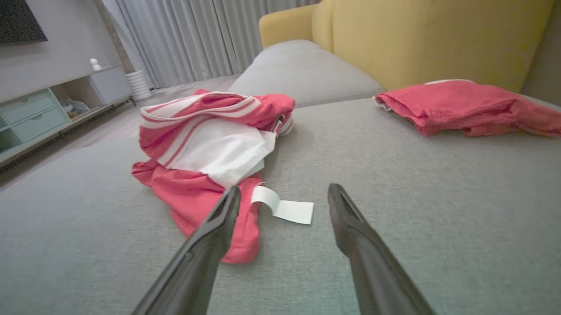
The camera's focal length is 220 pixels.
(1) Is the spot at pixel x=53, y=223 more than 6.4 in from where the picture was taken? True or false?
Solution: True
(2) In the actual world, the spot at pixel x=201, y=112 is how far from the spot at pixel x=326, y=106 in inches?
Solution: 10.0
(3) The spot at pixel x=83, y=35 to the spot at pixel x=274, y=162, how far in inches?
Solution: 141.7
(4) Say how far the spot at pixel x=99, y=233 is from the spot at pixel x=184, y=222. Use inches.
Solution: 4.3
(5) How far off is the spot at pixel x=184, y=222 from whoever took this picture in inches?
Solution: 8.1
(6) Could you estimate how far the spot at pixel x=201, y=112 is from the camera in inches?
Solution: 9.8
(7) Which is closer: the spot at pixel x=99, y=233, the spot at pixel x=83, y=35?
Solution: spot at pixel x=99, y=233
